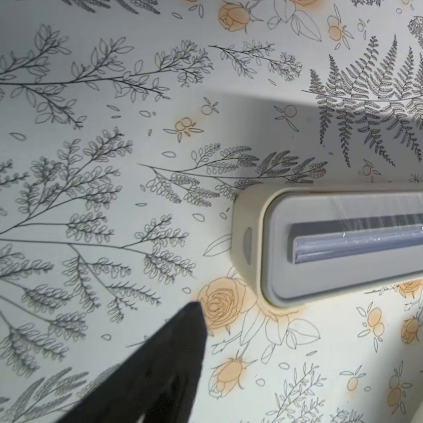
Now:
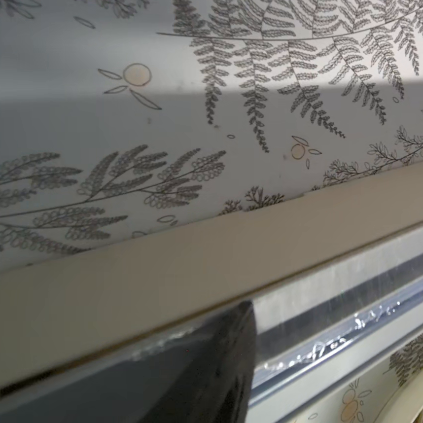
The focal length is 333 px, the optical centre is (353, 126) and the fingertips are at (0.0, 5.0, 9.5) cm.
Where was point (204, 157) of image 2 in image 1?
[316, 163]
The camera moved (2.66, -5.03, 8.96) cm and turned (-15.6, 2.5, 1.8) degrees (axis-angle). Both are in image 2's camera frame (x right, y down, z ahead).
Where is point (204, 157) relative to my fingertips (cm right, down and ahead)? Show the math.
Same point in image 1: (316, 163)
Lens distortion: small
Corrected for the turn = (316, 163) rotated by (15.6, -2.5, -1.8) degrees = (301, 73)
Disparity in x = 301 - 204 = 97 px
Pixels from centre = 301 - 353 = -52 px
Depth = (focal length * move right - pixels from centre * move ahead) / disparity = (333 * 2.66 - (-52) * 8.96) / 97 = (885.78 - (-465.92)) / 97 = 1351.7 / 97 = 13.9 cm
Right of the camera = (x - centre x) * depth / focal length = (204 - 353) * 13.9 / 333 = -6.2 cm
Down from the camera = (y - centre y) * depth / focal length = (157 - 126) * 13.9 / 333 = 1.3 cm
From the fingertips = (right, down, depth) - fingertips = (-6.2, 1.3, 13.9) - (0.0, 5.0, 9.5) = (-6.2, -3.7, 4.4) cm
Would the fingertips close on that exact spot? no
